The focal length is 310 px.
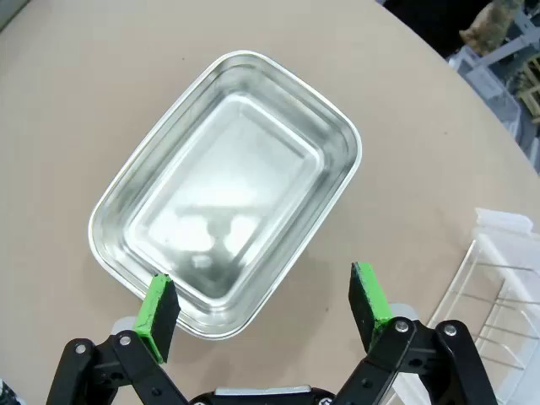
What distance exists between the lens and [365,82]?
0.928 feet

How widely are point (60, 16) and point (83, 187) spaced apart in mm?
209

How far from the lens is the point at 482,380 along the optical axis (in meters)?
0.063

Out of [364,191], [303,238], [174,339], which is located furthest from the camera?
[364,191]

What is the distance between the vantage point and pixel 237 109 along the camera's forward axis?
25.8 centimetres

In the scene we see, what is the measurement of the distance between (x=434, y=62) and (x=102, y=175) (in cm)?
37.7

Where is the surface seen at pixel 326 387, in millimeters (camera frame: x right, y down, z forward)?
(54, 171, 253)

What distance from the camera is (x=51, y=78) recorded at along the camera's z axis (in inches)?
9.06

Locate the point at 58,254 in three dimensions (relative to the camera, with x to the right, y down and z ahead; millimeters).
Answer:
(-186, 42, 222)

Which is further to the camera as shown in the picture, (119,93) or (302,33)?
(302,33)

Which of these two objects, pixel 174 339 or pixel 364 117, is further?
pixel 364 117

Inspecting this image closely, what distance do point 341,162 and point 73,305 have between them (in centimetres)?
26.4

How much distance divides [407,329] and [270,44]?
272mm

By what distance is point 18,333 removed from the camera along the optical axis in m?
0.206

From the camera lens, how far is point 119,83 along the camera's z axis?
0.795 ft

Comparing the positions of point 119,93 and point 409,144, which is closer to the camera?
point 119,93

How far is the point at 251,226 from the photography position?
0.253 meters

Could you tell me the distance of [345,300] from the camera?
262mm

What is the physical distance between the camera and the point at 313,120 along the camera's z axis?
0.249 meters

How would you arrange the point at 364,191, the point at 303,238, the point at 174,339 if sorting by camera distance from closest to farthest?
1. the point at 303,238
2. the point at 174,339
3. the point at 364,191

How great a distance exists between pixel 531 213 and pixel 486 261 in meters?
0.129

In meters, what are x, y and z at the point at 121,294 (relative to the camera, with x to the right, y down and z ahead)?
(-0.126, 0.074, 0.230)

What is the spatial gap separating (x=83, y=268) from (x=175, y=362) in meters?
0.113
